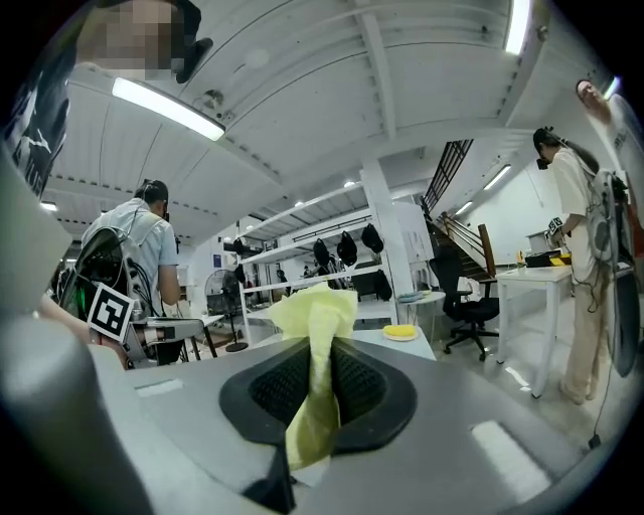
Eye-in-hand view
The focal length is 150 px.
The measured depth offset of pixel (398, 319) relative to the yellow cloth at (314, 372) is 134 centimeters.
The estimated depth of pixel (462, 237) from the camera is 348 centimeters.
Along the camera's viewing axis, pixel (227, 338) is 242 centimeters out.
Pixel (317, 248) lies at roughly 145 centimeters from the camera.
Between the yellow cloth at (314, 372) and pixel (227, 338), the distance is 326 centimeters.
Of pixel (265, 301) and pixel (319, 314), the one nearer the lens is pixel (319, 314).
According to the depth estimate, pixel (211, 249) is 435 centimeters from the camera.
